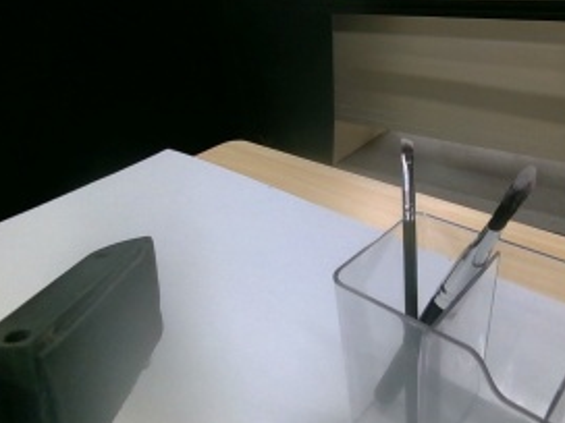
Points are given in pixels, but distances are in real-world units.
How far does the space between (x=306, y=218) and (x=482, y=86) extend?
113.6 cm

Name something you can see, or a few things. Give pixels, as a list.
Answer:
- clear holder (447, 390)

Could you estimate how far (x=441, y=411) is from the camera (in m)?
0.16

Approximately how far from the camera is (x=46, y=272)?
1.283 feet

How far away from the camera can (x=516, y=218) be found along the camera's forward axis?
1437 mm

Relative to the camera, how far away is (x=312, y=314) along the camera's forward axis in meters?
0.30

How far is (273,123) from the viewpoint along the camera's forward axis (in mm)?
1281

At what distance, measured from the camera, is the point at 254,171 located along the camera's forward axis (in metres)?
0.55

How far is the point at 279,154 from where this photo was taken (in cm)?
58.3

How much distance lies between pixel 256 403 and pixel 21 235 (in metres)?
0.32

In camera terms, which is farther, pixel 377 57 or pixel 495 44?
pixel 377 57

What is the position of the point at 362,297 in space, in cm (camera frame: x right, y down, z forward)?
(2.9, 3.2, 16.2)

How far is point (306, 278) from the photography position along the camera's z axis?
0.33 m

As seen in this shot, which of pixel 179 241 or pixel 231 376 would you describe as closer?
pixel 231 376

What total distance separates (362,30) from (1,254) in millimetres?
1364

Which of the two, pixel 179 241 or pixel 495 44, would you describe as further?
pixel 495 44

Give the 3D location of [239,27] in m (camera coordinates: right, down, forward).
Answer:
(-0.103, -0.462, 1.162)

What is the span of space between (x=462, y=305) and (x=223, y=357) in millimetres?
164
